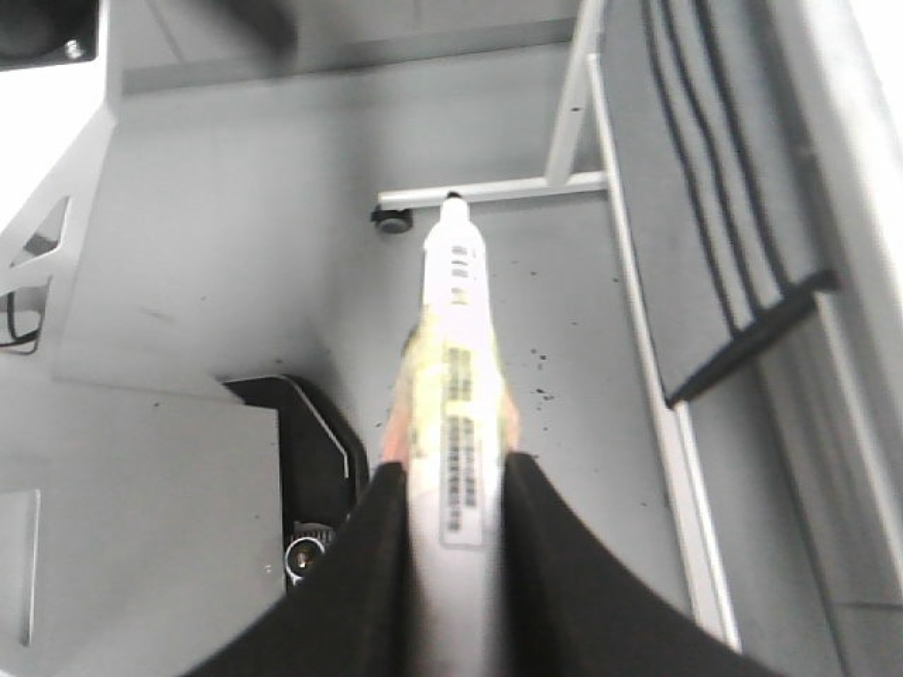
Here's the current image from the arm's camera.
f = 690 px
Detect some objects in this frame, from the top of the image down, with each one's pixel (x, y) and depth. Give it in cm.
1. white metal frame: [57, 123]; 39.1 cm
2. black caster wheel: [400, 220]; 112.3 cm
3. white metal frame: [704, 574]; 59.1 cm

